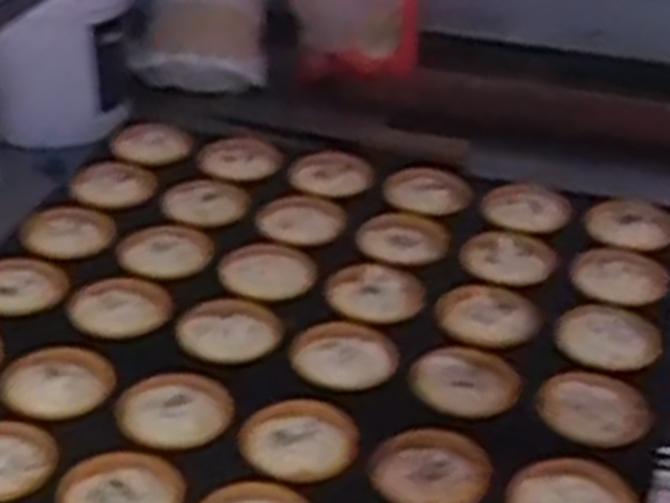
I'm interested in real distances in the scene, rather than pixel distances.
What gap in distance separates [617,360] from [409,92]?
649 millimetres

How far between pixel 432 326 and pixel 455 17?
0.765m

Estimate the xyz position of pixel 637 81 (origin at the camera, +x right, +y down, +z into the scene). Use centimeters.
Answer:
(40.2, -22.5, 165.2)

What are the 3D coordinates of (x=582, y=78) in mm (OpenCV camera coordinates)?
(338, -236, 1695)

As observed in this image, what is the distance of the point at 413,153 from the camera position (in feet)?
4.781

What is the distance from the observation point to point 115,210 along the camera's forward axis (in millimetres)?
1210

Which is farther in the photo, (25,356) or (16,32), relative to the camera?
(16,32)

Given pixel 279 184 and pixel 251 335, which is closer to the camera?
pixel 251 335

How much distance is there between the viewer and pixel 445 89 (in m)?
1.590

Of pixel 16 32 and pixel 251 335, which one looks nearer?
pixel 251 335

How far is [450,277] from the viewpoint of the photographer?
1.117 meters

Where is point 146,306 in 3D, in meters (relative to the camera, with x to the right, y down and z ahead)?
(-0.166, 0.048, 1.047)

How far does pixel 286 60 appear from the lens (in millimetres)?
1564

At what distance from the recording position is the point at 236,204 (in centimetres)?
122.9

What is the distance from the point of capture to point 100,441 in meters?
0.899

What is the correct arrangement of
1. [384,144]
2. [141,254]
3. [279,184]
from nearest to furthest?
[141,254] → [279,184] → [384,144]

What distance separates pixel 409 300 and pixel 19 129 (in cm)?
55.9

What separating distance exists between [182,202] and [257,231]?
9.4 centimetres

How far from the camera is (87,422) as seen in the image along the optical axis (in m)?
0.907

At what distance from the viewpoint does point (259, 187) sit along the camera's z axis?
1.281m

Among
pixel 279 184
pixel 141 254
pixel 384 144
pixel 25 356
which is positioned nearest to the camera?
pixel 25 356

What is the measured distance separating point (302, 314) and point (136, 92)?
21.35 inches

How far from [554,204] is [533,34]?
499mm
